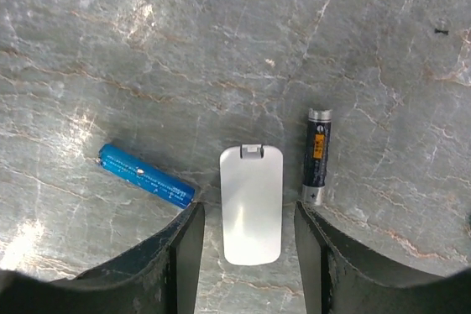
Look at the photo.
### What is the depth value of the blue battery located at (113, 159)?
About 5.3 inches.

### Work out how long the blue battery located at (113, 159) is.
About 1.7 inches.

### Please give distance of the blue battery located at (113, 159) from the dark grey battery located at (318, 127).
About 3.4 inches.

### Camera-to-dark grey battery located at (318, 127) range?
About 5.4 inches.

